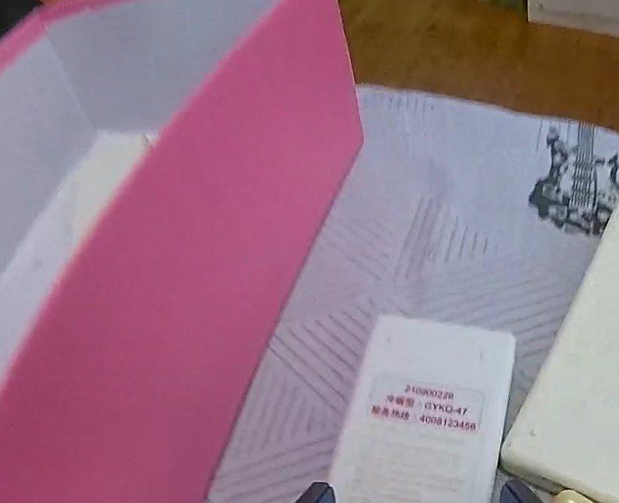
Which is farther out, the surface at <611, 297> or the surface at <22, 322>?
surface at <22, 322>

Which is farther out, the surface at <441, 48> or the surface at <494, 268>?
surface at <441, 48>

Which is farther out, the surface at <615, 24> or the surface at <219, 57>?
surface at <615, 24>

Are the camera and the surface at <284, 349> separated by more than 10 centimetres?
yes

